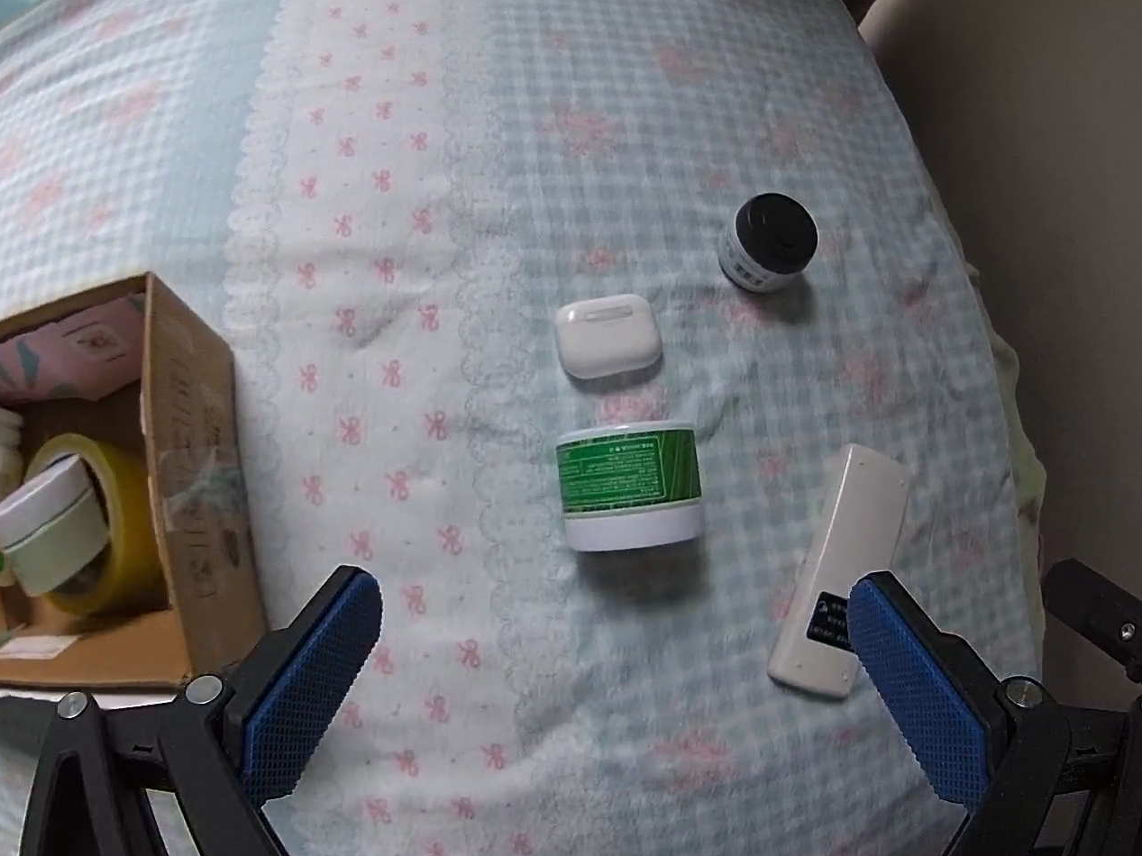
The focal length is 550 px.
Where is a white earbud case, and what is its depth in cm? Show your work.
Location: (608, 334)
Endpoints: (557, 346), (657, 326)
Size in pixels = √((657 - 557)² + (346 - 326)²) = 102 px
True size ≈ 6.2 cm
Distance from the camera = focal length × true size / size in pixels = 550 × 6.2 / 102 = 33.4 cm
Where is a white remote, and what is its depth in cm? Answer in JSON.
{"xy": [839, 572], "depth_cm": 33.7}
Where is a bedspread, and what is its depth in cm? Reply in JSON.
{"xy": [401, 134], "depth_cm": 31.6}
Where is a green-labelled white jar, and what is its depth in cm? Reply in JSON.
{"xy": [632, 487], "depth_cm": 25.6}
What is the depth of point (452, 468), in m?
0.289
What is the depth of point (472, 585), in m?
0.279
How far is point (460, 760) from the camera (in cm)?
25.4
